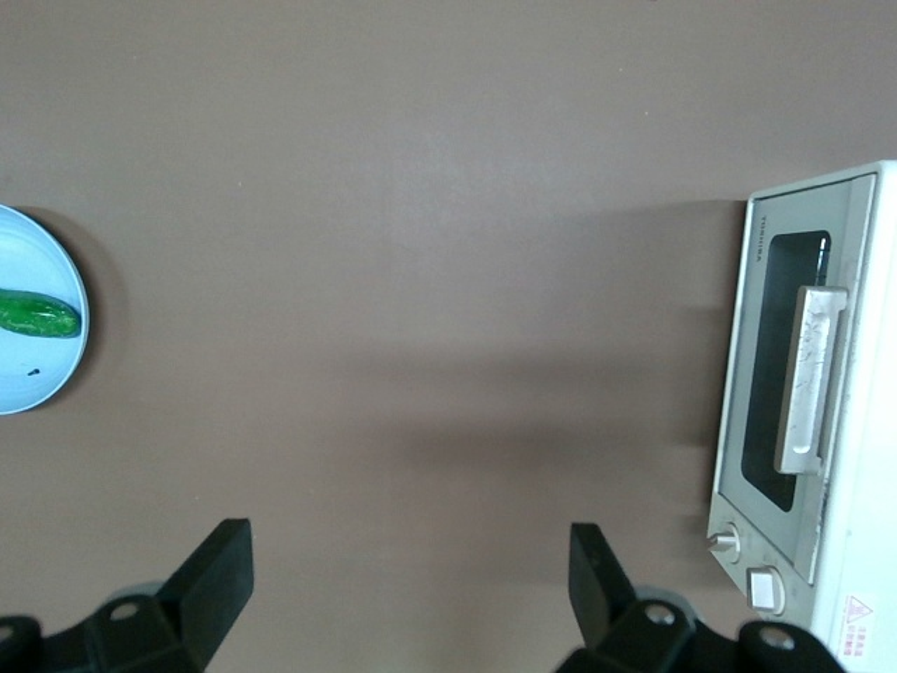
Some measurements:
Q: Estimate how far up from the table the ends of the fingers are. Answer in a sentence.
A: The tips are 16.4 in up.
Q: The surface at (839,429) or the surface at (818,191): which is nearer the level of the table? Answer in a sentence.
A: The surface at (818,191) is lower.
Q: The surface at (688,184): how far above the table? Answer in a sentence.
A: It's 0.0 in up.
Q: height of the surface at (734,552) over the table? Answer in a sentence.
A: Its height is 4.0 in.
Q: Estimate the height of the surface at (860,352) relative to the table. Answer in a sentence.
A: Its height is 8.0 in.
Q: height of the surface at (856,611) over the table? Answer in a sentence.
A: It's 8.0 in up.
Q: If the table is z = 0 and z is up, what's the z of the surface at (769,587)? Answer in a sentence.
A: It's 6.7 in up.
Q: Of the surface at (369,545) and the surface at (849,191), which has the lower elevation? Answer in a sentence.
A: It's the surface at (369,545).
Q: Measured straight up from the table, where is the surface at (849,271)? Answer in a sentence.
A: Its height is 7.4 in.
